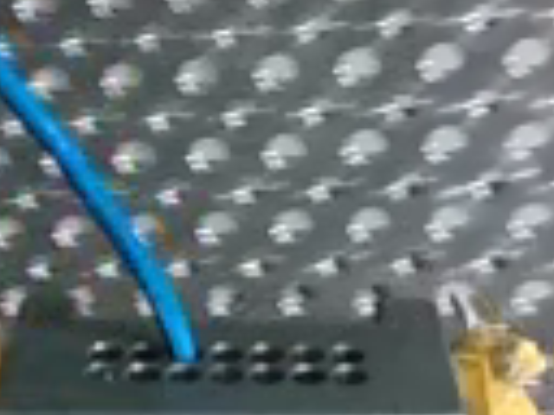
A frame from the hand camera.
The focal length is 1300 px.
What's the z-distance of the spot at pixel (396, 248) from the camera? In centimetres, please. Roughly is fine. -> Around 33 cm
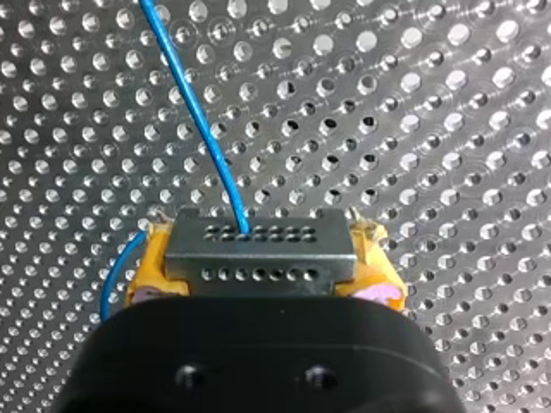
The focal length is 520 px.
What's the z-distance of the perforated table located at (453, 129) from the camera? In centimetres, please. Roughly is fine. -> Around 25 cm
